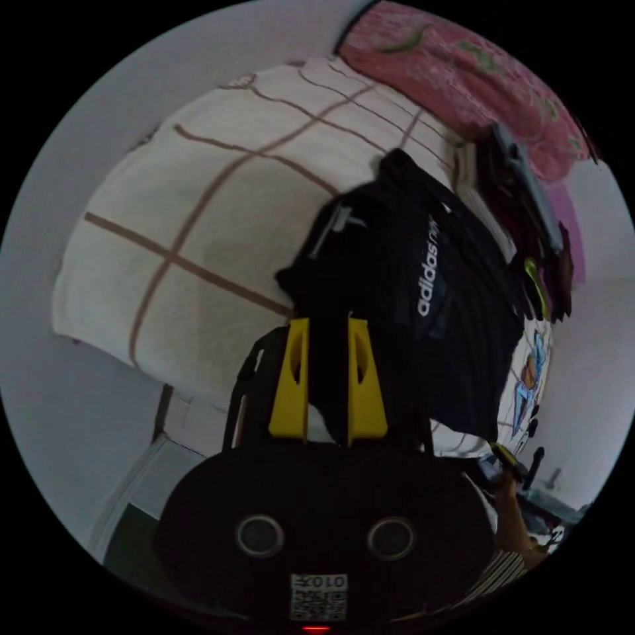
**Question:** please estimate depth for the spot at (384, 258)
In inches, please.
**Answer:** 10.1 inches

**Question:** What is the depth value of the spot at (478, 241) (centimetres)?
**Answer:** 32.9 centimetres

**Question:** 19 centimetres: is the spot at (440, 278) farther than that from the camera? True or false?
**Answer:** True

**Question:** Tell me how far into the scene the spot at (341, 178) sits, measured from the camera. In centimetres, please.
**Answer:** 25.2 centimetres

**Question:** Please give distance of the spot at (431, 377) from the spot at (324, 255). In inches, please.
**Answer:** 11.1 inches

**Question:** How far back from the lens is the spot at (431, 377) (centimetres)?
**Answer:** 29.9 centimetres

